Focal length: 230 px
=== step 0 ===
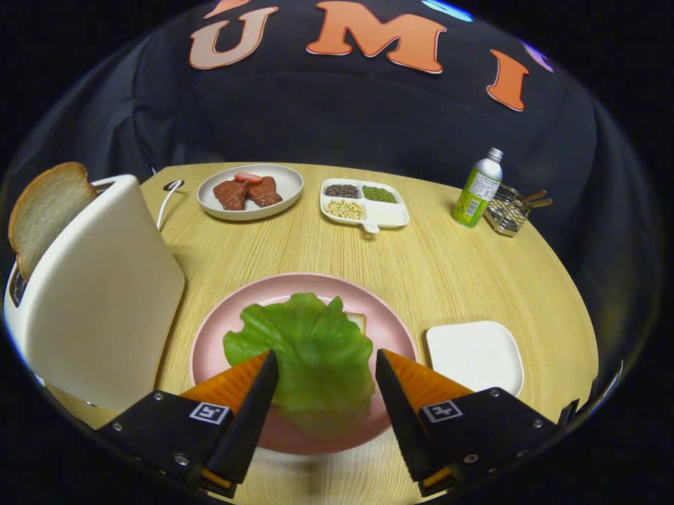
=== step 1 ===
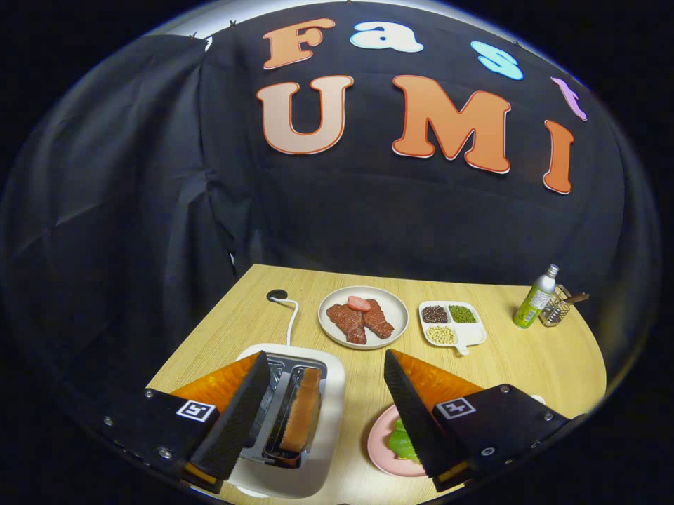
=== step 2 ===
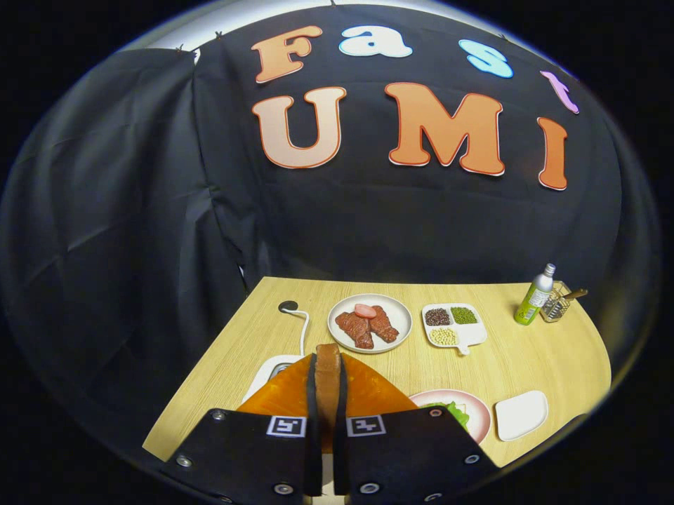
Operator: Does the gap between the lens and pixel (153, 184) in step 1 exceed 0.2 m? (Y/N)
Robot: Y
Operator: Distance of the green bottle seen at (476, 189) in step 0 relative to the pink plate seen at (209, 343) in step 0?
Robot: 0.507 m
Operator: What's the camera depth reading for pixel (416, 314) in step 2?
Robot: 0.546 m
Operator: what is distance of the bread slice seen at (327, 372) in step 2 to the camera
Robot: 0.107 m
